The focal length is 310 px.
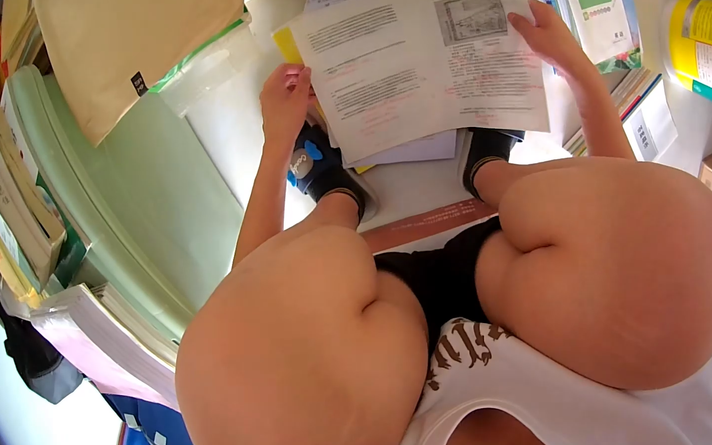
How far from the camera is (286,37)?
0.41m

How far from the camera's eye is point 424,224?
0.60 meters

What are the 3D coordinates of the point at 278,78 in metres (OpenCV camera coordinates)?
(-0.123, -0.209, 0.410)

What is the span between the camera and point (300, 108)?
0.41 metres

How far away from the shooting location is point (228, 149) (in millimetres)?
563

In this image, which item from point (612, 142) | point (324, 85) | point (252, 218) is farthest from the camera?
point (324, 85)

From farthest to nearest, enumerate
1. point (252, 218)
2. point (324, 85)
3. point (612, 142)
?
1. point (324, 85)
2. point (252, 218)
3. point (612, 142)

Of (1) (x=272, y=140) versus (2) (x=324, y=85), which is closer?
(1) (x=272, y=140)

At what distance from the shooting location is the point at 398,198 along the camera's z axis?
60.5 centimetres

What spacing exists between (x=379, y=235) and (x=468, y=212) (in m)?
0.19

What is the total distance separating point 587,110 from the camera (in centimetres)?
27.6

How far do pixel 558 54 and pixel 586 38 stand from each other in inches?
7.54

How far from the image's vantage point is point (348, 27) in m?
0.41

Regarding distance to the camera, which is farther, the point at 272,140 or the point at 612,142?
the point at 272,140

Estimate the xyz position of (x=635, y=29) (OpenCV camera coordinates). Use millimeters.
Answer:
(521, -378, 306)

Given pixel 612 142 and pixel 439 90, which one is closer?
pixel 612 142

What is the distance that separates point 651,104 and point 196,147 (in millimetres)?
945

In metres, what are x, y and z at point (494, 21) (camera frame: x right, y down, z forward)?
(0.193, -0.299, 0.345)

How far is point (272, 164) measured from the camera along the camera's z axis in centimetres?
40.4

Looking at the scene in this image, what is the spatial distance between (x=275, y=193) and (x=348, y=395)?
30.8 centimetres

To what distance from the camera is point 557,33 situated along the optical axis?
10.02 inches

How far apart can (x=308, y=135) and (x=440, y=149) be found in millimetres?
240

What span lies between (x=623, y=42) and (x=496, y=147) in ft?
1.17
